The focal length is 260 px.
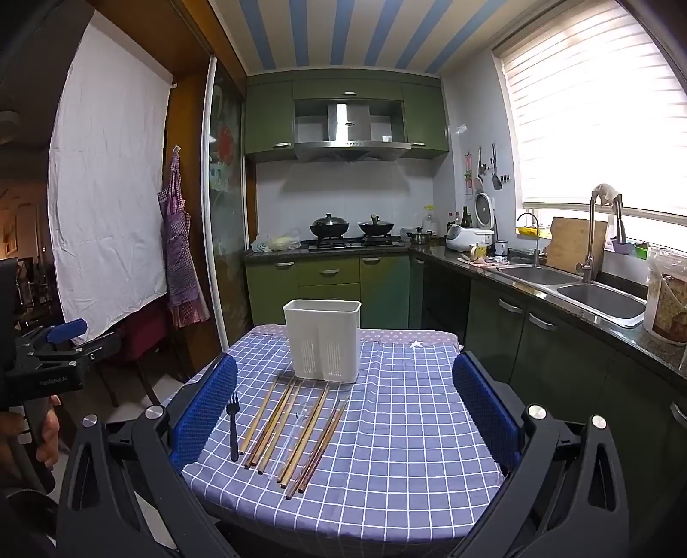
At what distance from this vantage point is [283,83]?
1.733 metres

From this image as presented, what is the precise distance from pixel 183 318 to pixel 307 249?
1.092m

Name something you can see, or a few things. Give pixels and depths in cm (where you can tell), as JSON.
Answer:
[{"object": "dark red chair", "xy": [142, 344], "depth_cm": 117.2}, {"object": "black fork", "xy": [233, 425], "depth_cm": 38.0}, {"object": "blue checked cloth", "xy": [408, 451], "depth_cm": 32.2}, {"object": "clear plastic spoon", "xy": [292, 431]}]

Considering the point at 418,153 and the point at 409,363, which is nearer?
the point at 409,363

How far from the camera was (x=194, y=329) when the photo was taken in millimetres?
1479

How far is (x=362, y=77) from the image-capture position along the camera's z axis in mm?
1773

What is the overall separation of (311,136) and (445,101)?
1.312 m

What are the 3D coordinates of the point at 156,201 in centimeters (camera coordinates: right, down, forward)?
(-105.5, -46.5, 118.9)

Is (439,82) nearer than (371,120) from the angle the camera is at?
Yes

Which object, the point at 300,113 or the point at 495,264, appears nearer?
the point at 495,264

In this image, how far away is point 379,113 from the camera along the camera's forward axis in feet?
7.183

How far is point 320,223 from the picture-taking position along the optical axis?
2.093m

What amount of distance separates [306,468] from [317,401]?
16.1cm

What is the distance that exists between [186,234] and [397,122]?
6.487 feet

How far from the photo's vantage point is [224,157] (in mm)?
1561

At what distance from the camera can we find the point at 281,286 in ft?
6.546

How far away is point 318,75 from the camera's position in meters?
1.738

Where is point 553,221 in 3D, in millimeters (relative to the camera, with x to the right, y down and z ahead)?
(1174, -345, 1090)
